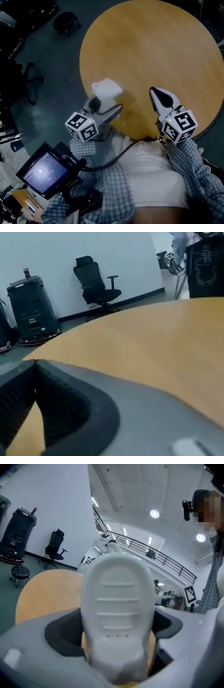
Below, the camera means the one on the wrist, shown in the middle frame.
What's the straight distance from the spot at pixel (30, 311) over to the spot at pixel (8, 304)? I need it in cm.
Measured in 3D, the distance from the spot at pixel (30, 311) to the spot at pixel (8, 304) is 83.3 cm.
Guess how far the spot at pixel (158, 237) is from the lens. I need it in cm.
In camera coordinates, the spot at pixel (158, 237) has a depth of 458.1 cm.
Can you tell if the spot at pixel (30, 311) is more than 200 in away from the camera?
no
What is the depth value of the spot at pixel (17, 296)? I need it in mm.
The spot at pixel (17, 296) is at a depth of 1590 mm.
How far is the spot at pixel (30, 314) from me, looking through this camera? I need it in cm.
From the lens, the spot at pixel (30, 314) is about 174.2 cm away.
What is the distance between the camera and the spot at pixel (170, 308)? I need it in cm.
The depth of the spot at pixel (170, 308) is 62.5 cm.
